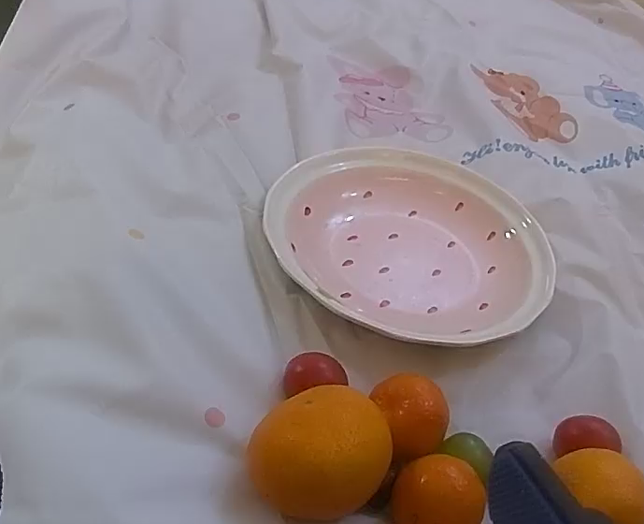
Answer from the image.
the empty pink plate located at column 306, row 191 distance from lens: 0.408 meters
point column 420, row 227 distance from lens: 0.422 meters
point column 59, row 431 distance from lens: 0.234 meters
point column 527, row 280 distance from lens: 0.369 meters
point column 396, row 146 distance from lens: 0.491 meters
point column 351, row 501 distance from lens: 0.224 meters
